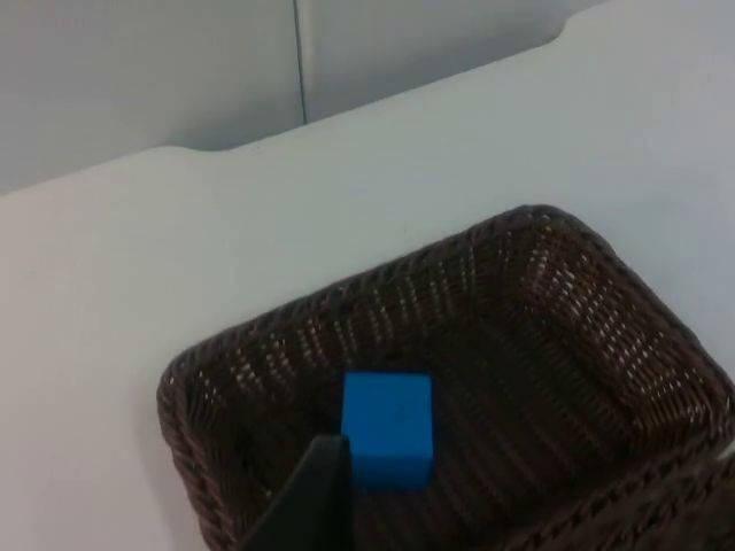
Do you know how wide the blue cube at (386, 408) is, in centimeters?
4.7 centimeters
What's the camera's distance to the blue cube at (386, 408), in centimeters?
38.4 centimeters
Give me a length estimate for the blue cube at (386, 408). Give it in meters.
0.069 meters
